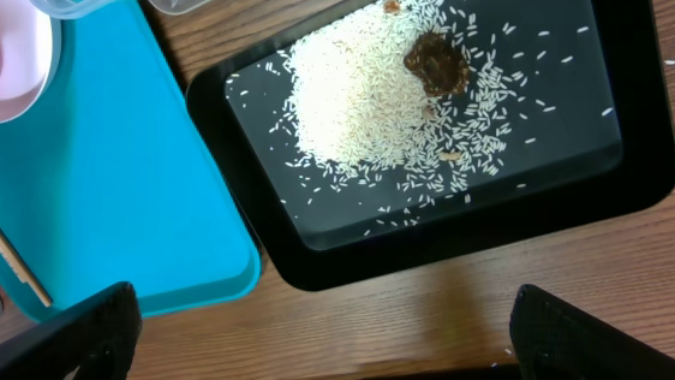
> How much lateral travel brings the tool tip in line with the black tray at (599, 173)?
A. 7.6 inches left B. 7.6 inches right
B. 7.6 inches right
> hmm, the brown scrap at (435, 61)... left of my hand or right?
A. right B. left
A. right
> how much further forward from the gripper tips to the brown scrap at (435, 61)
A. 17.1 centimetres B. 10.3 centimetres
A. 17.1 centimetres
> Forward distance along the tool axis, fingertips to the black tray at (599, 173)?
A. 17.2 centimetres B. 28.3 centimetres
A. 17.2 centimetres
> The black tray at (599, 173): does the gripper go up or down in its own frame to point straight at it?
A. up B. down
B. down
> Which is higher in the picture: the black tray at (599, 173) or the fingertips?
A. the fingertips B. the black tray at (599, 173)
B. the black tray at (599, 173)
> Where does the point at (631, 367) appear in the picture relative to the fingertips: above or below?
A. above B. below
B. below
